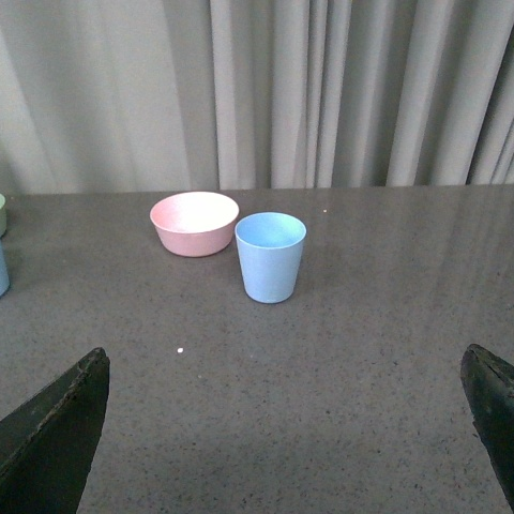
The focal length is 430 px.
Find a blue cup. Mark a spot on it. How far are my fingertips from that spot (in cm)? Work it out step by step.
Where the fingertips would meet: at (282, 357), depth: about 10.0 cm
Blue cup: at (271, 238), depth: about 50.1 cm
Ahead = object depth - fingertip depth = 50.1 - 10.0 = 40.1 cm
Right of the fingertips: about 1.9 cm
Down from the fingertips: about -5.0 cm
Total distance = sqrt(ahead^2 + right^2 + down^2) = sqrt(40.1^2 + 1.9^2 + (-5.0)^2) = 40.5 cm
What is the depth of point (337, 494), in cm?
30.4
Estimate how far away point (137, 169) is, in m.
0.74
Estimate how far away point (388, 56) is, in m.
0.65
